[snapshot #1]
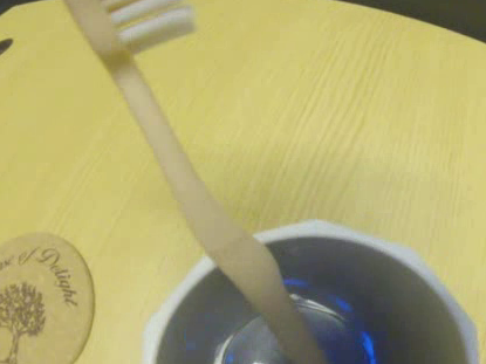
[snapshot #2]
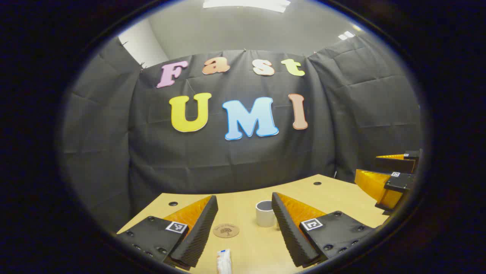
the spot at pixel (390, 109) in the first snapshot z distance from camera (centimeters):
23.9
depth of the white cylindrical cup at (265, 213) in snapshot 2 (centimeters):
34.1
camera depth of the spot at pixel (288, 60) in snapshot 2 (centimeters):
100.3
